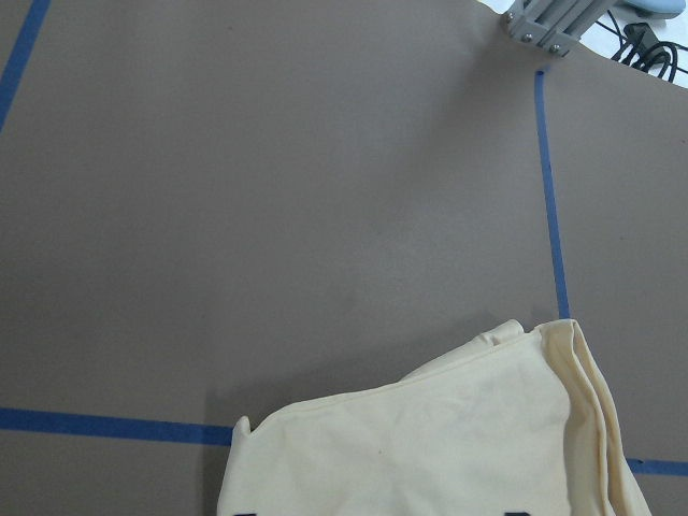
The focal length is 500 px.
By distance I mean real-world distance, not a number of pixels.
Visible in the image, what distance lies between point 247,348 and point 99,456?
0.091 metres

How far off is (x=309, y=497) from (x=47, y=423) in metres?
0.139

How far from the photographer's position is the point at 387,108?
39.6 centimetres

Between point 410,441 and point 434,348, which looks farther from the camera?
point 434,348

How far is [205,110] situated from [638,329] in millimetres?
371

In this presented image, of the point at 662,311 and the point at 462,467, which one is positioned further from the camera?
the point at 662,311

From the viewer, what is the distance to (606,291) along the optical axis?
0.404 meters

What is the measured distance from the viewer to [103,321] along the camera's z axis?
0.890ft

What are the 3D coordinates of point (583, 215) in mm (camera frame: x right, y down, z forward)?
(205, -39, 429)

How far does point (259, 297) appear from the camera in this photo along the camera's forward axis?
30.5cm

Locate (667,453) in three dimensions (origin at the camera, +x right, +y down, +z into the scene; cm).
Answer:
(23.9, 14.3, 36.9)

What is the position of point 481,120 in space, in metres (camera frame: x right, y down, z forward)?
(0.116, -0.120, 0.427)

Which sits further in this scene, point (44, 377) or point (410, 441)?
point (410, 441)

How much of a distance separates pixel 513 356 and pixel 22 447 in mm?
296

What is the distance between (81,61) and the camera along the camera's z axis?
32.0cm

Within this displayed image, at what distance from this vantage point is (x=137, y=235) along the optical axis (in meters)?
0.294

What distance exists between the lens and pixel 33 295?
264 mm

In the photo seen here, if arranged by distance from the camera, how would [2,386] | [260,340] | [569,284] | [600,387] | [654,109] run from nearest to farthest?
[2,386], [260,340], [600,387], [569,284], [654,109]

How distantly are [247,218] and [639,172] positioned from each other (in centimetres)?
38.1

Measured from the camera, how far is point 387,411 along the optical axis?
0.996ft

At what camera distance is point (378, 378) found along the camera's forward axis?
313 mm

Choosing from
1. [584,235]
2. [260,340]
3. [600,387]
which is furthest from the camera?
[584,235]

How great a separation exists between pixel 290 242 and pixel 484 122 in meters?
0.214
